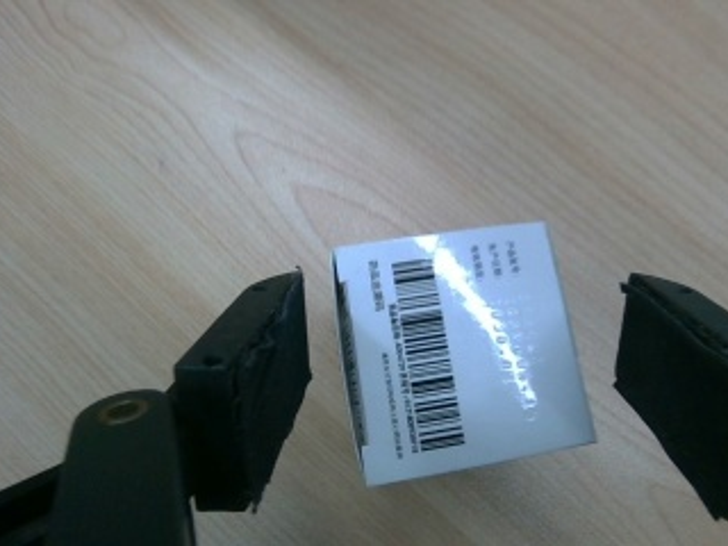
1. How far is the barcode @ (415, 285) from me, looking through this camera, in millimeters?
108
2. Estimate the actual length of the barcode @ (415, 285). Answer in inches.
1.6
